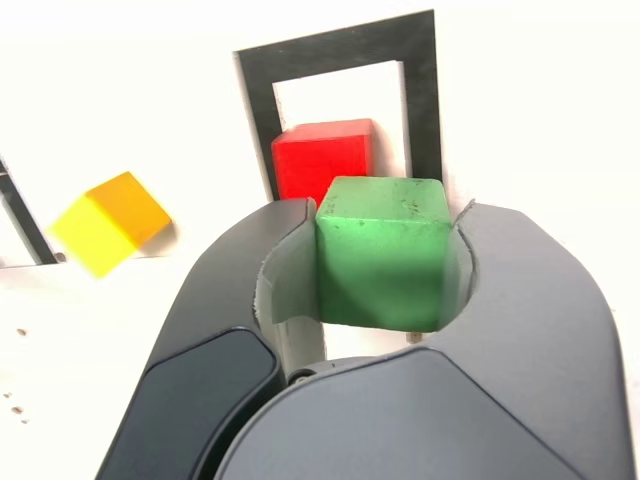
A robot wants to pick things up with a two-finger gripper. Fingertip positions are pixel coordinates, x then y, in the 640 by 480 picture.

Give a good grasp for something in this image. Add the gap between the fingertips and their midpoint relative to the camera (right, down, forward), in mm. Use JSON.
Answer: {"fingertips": [[89, 183], [160, 246]], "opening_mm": 55, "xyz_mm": [-117, -15, 236]}

